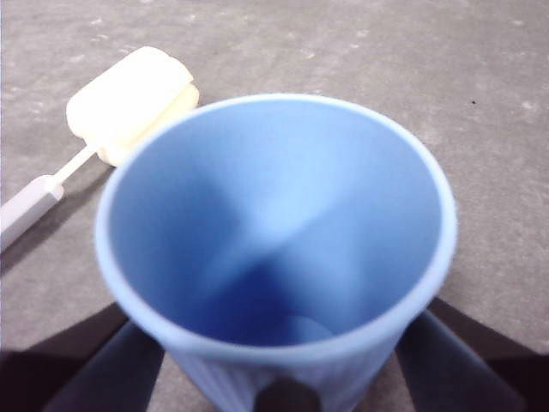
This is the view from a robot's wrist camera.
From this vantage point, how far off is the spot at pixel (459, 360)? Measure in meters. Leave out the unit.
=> 0.087
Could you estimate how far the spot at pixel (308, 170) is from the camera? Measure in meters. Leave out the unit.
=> 0.121
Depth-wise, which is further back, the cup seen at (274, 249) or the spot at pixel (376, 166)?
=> cup seen at (274, 249)
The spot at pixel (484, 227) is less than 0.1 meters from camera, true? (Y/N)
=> N
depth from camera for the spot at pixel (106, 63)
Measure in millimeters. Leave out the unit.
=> 352
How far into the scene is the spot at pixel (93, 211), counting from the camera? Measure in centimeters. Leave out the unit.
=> 23.4
